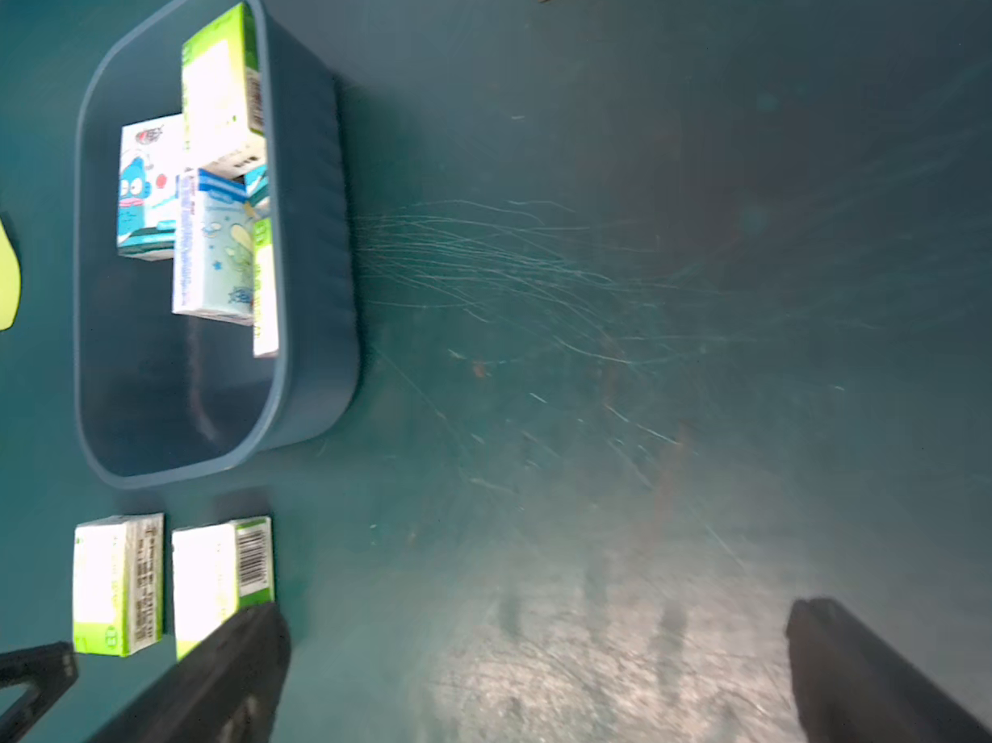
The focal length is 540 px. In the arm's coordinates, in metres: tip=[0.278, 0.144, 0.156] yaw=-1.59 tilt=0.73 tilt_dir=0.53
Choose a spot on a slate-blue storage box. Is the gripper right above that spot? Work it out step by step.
Slate-blue storage box: pixel (306, 229)
Going straight down, the gripper lands at: (677, 516)
Offset right in the image ≈ -0.168 m
Offset up in the image ≈ 0.123 m
Image right, in the arm's axes = (cos(yaw), sin(yaw)) = (cos(-1.59), sin(-1.59)) = (-0.019, -1.000)
Image up, in the arm's axes = (-sin(yaw), cos(yaw)) = (1.000, -0.019)
Move = offset right · image right + offset up · image up = -0.168 · (-0.019, -1.000) + 0.123 · (1.000, -0.019) = (0.126, 0.166) m
Goal = tip + move = (0.278, 0.144) + (0.126, 0.166) = (0.404, 0.310) m
Length of the move = √(0.126² + 0.166²) = 0.208 m
Lined up (within 0.02 m)? 0.208 ≥ 0.02, so no
